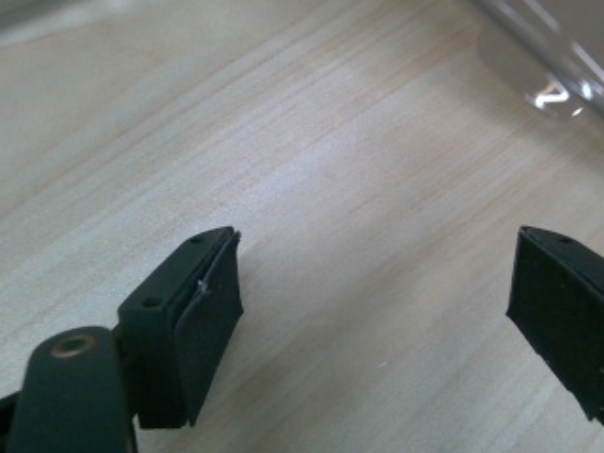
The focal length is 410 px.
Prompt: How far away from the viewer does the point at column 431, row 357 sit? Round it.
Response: It's roughly 12cm from the lens.

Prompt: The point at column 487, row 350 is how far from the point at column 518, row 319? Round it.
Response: They're about 4cm apart.

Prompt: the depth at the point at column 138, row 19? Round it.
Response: Estimated at 13cm.

